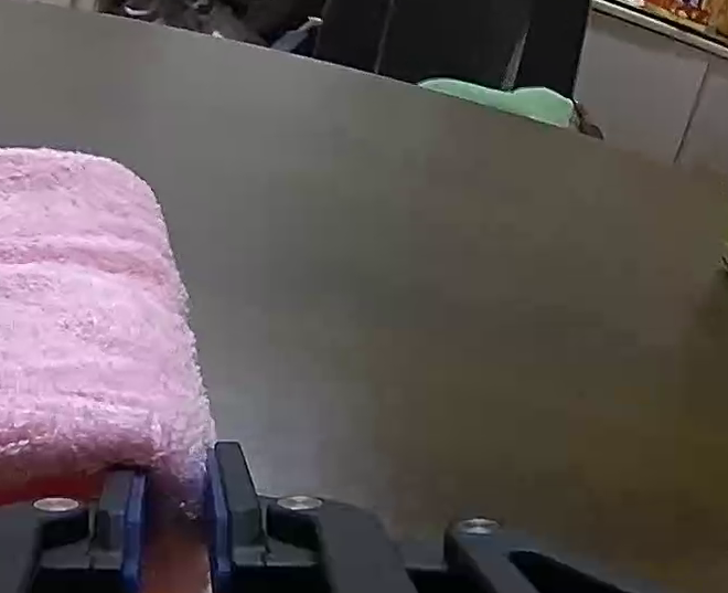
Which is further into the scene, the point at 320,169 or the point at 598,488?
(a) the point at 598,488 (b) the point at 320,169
(b)
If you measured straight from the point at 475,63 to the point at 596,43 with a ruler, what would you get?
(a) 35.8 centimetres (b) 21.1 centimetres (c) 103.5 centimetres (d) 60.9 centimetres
(a)
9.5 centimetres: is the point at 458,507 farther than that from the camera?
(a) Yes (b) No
(a)
